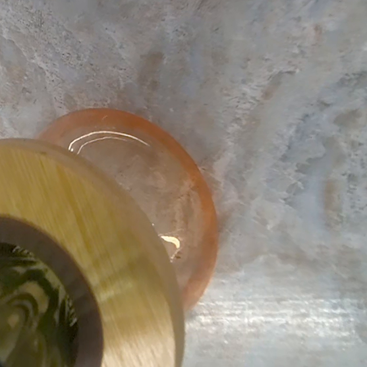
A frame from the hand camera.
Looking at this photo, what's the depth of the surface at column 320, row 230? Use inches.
8 inches

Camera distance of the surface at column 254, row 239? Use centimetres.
21 centimetres

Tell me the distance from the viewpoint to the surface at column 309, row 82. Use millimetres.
193 millimetres

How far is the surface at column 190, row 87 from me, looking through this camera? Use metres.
0.20 metres

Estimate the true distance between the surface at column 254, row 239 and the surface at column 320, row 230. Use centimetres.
3 centimetres

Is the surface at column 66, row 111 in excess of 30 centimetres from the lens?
No

